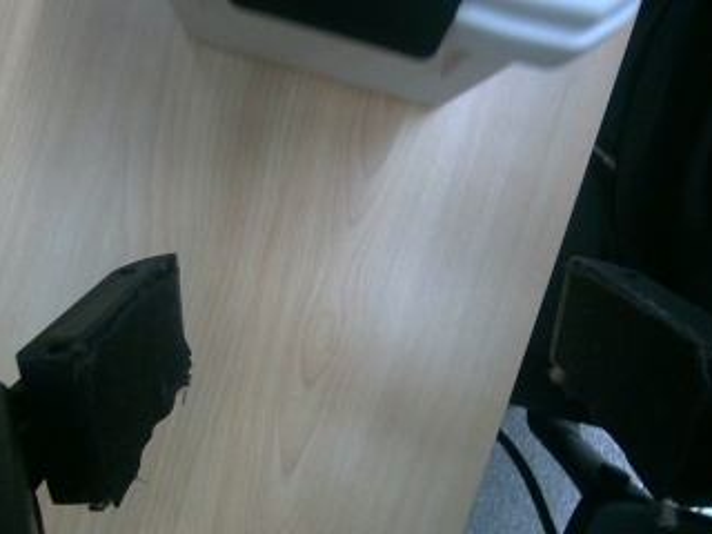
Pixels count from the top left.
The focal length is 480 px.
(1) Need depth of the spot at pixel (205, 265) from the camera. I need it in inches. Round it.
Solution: 11 in.
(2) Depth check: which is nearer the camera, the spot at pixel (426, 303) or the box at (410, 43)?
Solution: The box at (410, 43).
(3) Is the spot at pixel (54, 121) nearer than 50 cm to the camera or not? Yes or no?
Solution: Yes.
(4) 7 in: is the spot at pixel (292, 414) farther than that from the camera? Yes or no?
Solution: Yes.
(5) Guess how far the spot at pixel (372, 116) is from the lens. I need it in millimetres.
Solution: 278 mm.
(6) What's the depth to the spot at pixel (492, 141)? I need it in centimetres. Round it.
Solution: 29 cm.
